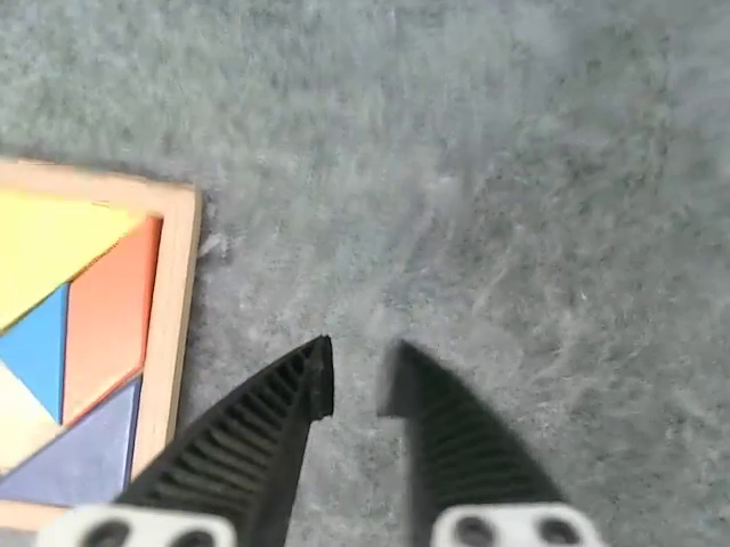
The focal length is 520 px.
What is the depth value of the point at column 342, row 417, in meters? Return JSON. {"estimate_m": 0.183}
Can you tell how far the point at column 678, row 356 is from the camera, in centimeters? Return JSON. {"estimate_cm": 18.1}
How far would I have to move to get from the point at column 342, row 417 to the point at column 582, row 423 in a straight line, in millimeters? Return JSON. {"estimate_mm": 84}
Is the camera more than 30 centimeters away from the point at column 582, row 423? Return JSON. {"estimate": false}
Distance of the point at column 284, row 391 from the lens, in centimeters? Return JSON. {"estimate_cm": 11.0}
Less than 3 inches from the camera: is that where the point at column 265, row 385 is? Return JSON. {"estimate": false}
